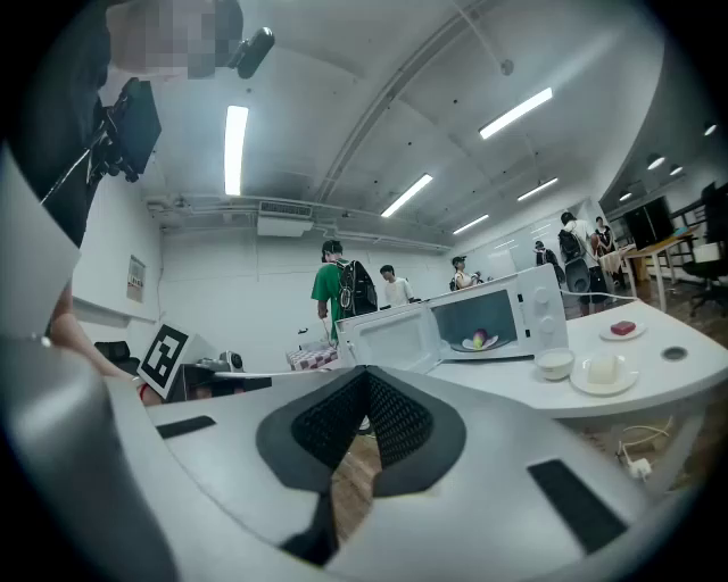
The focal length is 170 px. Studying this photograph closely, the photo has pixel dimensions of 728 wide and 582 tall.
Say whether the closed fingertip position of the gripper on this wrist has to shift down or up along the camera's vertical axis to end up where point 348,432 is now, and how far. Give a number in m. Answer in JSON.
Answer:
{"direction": "down", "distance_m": 0.035}

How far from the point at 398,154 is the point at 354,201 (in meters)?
1.513

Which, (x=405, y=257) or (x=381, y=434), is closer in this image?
(x=381, y=434)

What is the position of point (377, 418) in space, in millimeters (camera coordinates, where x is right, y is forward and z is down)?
(7, 89, 84)

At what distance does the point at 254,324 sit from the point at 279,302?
0.567m

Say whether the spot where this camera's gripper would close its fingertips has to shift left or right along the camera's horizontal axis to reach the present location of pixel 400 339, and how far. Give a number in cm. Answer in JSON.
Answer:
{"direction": "right", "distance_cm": 12.2}

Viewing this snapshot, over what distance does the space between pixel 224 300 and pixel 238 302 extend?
23.4 cm

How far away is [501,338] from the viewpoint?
47.7 cm

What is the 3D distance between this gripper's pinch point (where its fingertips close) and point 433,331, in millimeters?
576

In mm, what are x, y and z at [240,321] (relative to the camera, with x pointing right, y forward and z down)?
(-2038, 2407, 632)

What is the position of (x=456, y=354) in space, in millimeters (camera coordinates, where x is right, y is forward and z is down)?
(318, 529, 249)

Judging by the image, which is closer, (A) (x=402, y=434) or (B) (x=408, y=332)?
(A) (x=402, y=434)

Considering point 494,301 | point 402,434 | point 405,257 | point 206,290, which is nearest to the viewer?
point 402,434

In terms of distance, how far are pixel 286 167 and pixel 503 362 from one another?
3271 millimetres

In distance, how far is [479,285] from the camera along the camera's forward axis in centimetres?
46.9

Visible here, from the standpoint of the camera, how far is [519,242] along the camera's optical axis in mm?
4190

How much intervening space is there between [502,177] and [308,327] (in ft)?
20.861

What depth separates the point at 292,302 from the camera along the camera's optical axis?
9.738 feet

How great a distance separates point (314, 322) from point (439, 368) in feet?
9.246

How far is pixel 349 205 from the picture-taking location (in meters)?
3.975

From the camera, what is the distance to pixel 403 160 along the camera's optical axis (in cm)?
300.8

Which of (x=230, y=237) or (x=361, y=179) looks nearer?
(x=230, y=237)

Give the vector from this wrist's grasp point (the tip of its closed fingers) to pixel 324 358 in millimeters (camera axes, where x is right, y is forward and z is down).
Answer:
(-332, 1240, 587)

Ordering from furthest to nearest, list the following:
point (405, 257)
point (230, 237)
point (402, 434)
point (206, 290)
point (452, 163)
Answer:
point (405, 257), point (452, 163), point (230, 237), point (206, 290), point (402, 434)

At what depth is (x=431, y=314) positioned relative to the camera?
61.4cm

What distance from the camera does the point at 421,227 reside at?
549.6 centimetres

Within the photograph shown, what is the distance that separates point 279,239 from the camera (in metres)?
3.169
